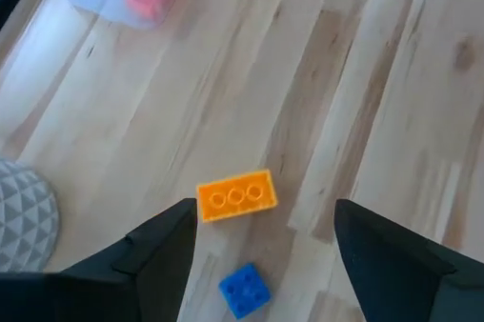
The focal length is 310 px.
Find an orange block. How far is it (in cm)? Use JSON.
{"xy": [236, 195], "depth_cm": 26.2}
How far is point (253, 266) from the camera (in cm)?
26.6
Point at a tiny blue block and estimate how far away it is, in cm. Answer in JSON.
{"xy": [246, 291], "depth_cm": 24.6}
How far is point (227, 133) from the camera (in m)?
0.29
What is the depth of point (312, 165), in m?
0.28
